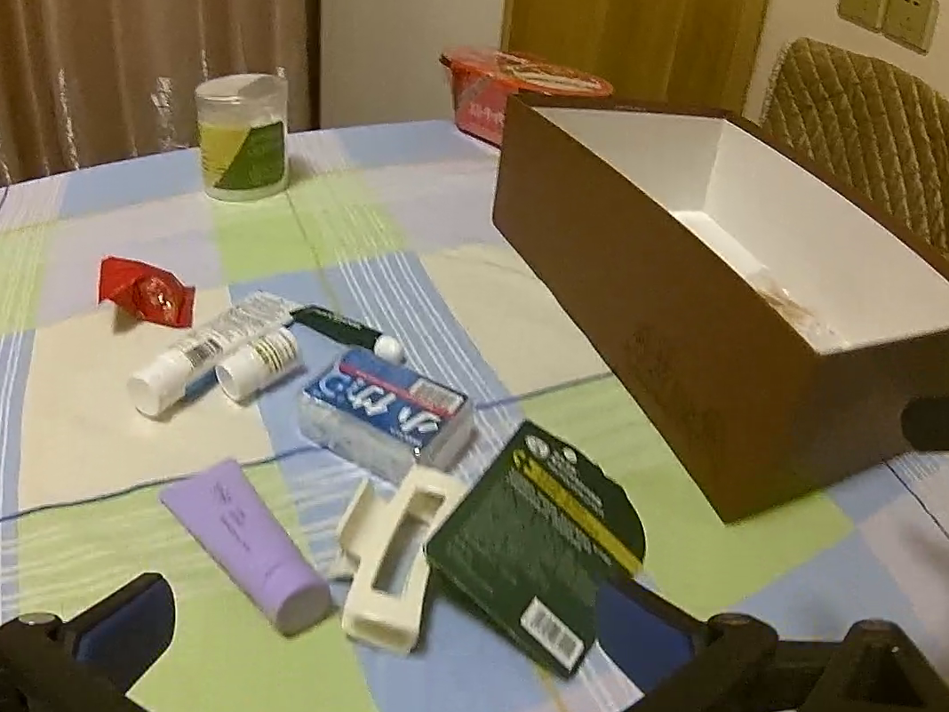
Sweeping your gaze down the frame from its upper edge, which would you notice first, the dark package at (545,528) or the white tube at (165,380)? the white tube
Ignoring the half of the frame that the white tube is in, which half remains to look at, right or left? right
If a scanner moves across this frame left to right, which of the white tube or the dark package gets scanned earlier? the white tube
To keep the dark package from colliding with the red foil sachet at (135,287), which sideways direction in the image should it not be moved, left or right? left
